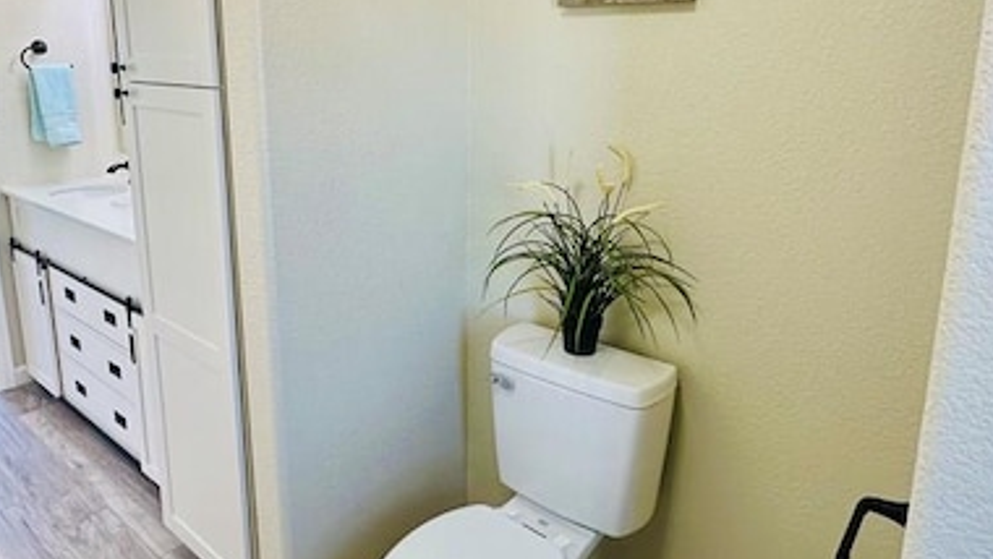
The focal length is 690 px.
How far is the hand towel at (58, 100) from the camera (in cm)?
293.2
